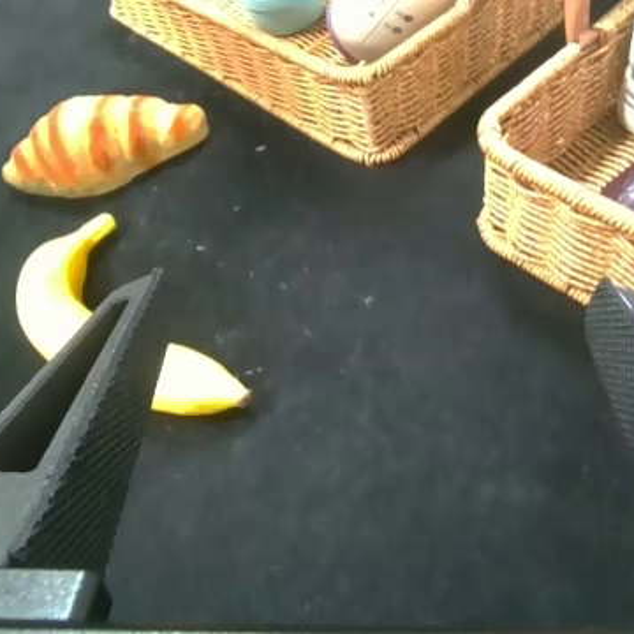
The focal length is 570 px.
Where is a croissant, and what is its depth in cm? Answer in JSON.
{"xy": [106, 134], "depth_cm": 39.4}
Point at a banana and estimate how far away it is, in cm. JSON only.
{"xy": [201, 390], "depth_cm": 28.0}
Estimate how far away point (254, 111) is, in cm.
43.1
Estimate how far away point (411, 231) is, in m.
0.336
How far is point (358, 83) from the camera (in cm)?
32.5
